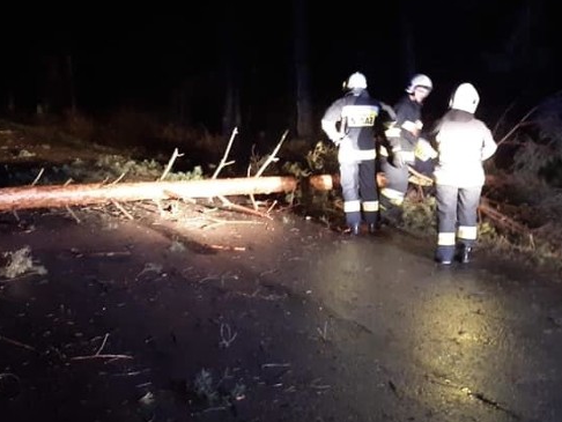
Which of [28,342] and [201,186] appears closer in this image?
[28,342]

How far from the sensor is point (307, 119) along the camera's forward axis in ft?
57.3

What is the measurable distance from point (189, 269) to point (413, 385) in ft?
9.65

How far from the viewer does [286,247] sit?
8.32 m

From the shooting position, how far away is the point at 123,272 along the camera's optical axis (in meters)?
7.38

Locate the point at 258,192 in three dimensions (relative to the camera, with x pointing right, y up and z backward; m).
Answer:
(-0.26, 0.22, -9.93)

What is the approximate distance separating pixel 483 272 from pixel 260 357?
2931mm

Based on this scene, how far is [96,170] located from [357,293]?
6.46m

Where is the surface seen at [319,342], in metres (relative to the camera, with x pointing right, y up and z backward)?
(0.26, -0.88, -5.73)

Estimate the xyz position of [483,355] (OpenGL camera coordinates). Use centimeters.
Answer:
(131, -93, -556)

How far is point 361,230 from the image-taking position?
29.8ft

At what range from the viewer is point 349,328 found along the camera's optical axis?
6021mm

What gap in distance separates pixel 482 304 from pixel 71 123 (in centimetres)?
1681

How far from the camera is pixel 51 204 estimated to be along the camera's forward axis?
8.53m

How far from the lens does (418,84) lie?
8.89 metres

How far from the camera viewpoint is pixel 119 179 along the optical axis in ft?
30.1

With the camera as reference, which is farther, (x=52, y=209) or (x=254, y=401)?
(x=52, y=209)

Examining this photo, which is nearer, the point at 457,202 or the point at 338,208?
the point at 457,202

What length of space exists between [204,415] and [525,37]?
18.1m

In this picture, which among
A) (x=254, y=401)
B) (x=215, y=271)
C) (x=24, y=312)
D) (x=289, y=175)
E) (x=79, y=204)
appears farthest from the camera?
(x=289, y=175)

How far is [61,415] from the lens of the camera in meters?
4.54

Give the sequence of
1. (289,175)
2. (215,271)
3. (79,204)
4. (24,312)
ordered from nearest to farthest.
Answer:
(24,312), (215,271), (79,204), (289,175)

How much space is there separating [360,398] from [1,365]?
2180 mm
